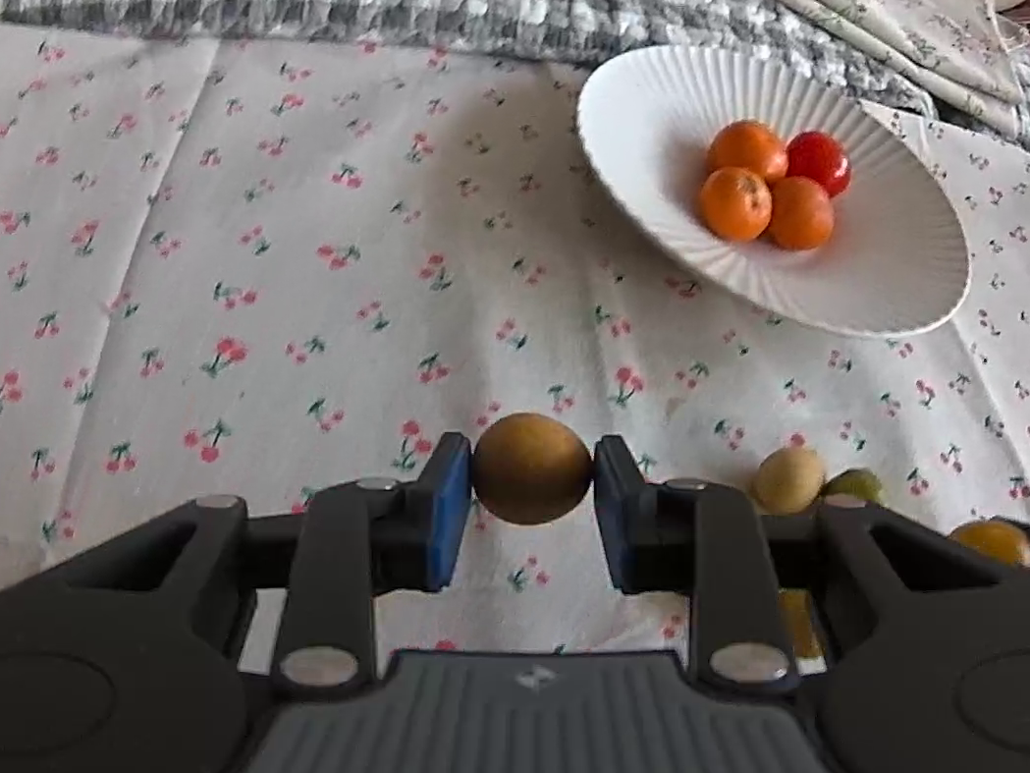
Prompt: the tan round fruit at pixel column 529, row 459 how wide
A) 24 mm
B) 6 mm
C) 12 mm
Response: A

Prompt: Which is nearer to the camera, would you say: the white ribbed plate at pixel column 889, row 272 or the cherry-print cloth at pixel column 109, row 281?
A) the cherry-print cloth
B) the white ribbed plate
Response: A

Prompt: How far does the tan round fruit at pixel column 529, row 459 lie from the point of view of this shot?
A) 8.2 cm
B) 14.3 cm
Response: B

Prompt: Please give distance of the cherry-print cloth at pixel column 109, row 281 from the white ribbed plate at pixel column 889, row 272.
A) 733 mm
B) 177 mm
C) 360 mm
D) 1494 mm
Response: C

